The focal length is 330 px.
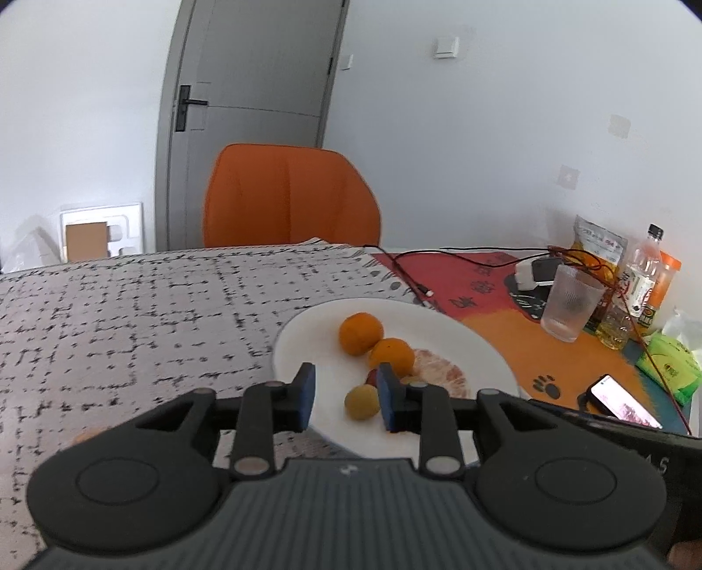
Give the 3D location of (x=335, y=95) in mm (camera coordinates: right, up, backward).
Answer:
(-64, 1045, -1497)

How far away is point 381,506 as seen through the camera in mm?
48

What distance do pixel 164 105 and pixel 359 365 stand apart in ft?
5.037

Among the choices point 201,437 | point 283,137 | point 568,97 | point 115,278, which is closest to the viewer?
point 201,437

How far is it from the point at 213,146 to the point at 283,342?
148.7cm

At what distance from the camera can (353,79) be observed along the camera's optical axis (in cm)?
133.8

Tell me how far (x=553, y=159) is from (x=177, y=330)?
86.2 centimetres

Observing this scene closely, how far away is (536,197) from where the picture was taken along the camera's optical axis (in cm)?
72.2

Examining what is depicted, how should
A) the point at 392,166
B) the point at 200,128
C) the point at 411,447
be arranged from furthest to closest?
the point at 200,128, the point at 392,166, the point at 411,447

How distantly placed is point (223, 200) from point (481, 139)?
73.9 cm

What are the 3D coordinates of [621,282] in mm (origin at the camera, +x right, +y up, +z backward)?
(460, 18, -405)

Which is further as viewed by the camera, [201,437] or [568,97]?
[568,97]

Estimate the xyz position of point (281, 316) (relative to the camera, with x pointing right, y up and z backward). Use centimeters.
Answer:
(-7.1, -2.5, -34.5)

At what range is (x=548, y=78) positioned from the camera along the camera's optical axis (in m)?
0.596

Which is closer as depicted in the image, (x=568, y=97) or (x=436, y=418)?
(x=436, y=418)

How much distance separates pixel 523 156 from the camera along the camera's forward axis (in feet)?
2.398

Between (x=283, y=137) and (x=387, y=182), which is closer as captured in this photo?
(x=387, y=182)

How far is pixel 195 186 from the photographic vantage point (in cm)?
143.1

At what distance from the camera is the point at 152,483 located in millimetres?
47

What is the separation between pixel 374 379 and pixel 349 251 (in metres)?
0.342

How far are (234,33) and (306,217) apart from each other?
46.72 inches

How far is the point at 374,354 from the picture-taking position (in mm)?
269

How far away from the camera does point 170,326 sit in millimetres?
287
